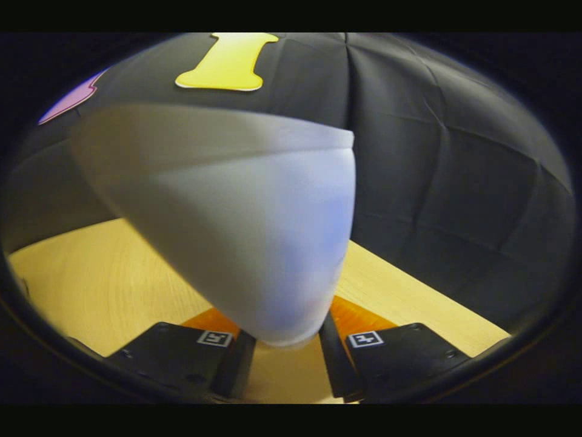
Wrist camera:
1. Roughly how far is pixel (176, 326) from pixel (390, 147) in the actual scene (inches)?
25.6 inches
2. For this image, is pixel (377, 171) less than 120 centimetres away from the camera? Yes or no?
Yes
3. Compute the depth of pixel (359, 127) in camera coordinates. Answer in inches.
19.1 inches
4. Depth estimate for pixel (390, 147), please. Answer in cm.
47.7 centimetres
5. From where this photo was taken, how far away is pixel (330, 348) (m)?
0.065 metres
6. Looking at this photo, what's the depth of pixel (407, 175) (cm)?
49.1 centimetres
